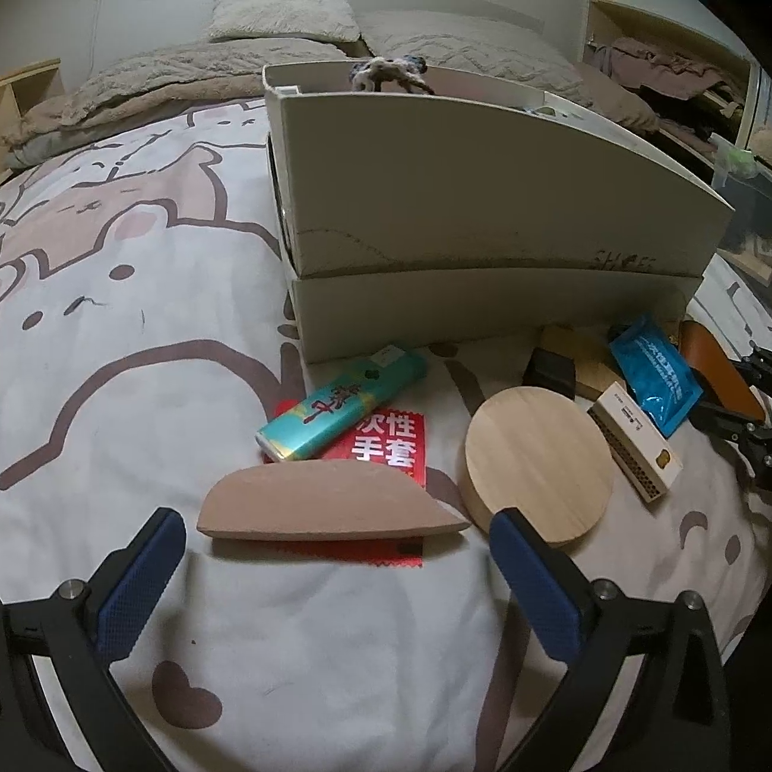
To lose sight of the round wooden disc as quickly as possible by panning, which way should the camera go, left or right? left
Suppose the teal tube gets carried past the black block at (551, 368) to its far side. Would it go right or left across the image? right
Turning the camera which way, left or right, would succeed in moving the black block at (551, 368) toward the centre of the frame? right
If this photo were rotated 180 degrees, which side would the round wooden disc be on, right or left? left
